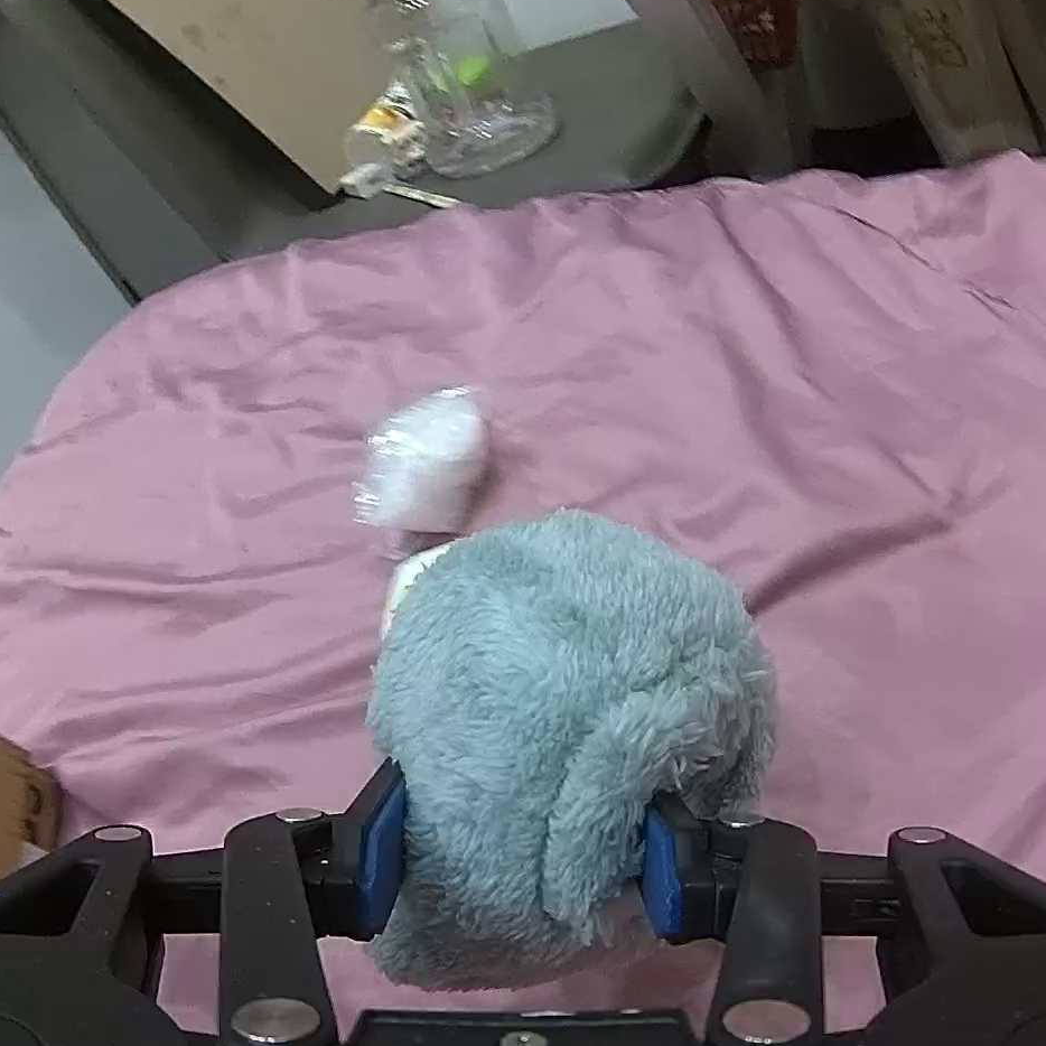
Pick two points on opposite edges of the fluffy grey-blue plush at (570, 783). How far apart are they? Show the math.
True size ≈ 7.2 cm
Edge pixels: (568, 511), (572, 969)
Size in the image = √((572 − 568)² + (969 − 511)²) = 458 px
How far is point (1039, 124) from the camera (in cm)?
55.4
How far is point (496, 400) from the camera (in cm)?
38.6
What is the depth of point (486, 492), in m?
0.356
